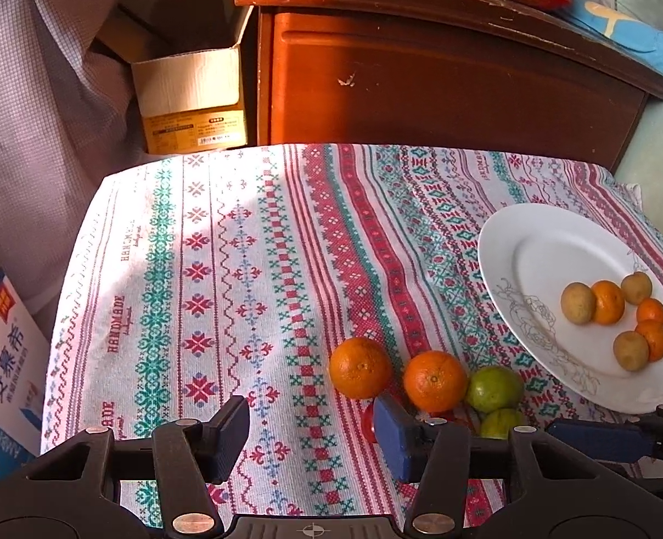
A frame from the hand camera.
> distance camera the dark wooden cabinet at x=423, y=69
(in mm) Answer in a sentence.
From the viewpoint of this photo, the dark wooden cabinet at x=423, y=69 is 332 millimeters away.
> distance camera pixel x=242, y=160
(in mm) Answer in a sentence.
From the viewpoint of this photo, pixel x=242, y=160 is 325 millimeters away.
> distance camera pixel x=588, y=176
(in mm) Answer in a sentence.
From the viewpoint of this photo, pixel x=588, y=176 is 418 millimeters away.
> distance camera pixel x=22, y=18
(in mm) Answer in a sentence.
From the viewpoint of this photo, pixel x=22, y=18 is 250 millimeters away.
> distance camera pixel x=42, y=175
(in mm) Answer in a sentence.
From the viewpoint of this photo, pixel x=42, y=175 is 358 millimeters away.
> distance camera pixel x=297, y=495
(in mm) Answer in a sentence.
From the viewpoint of this photo, pixel x=297, y=495 is 163 millimeters away.
